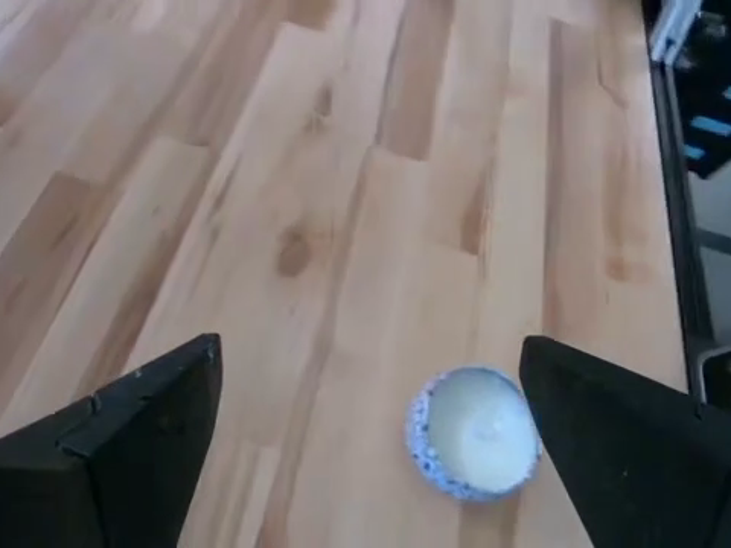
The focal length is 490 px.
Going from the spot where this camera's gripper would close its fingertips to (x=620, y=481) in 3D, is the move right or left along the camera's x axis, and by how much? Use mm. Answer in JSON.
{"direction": "right", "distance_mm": 38}

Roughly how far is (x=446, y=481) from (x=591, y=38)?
17.00 inches

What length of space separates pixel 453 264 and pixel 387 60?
0.18 meters

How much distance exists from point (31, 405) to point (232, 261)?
0.12m

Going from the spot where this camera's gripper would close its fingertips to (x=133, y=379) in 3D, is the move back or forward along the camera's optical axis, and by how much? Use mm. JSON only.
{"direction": "back", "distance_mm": 32}

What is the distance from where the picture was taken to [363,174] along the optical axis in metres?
0.33

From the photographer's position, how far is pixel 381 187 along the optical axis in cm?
33.3

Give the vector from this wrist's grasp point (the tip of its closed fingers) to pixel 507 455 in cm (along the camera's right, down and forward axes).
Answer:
(6.6, 6.6, 12.8)

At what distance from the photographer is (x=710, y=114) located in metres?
0.61

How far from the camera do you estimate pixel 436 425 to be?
231 millimetres

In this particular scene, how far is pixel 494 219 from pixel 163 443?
29.9cm

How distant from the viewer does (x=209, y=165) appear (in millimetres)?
309

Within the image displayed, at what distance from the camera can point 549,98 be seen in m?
0.42

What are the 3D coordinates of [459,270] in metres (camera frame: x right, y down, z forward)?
(0.058, -0.002, 0.316)

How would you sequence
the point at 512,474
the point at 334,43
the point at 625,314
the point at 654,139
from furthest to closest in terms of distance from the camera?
the point at 654,139 → the point at 334,43 → the point at 625,314 → the point at 512,474

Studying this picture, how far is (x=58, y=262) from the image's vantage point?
0.26m

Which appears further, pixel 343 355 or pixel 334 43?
pixel 334 43

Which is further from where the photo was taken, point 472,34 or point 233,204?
point 472,34

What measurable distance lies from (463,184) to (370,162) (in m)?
0.07

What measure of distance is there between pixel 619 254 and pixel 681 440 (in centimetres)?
31.8

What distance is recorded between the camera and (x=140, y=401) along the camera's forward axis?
0.231 feet

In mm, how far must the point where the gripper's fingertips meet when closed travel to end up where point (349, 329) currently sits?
171

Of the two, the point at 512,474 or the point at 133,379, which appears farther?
the point at 512,474

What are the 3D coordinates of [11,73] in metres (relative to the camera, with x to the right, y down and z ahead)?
(-0.234, -0.133, 0.306)

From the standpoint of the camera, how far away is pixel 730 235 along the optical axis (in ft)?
5.06

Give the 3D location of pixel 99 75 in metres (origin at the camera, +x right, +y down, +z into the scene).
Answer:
(-0.181, -0.136, 0.322)

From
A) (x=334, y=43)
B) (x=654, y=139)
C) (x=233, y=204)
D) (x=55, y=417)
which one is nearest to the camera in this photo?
(x=55, y=417)
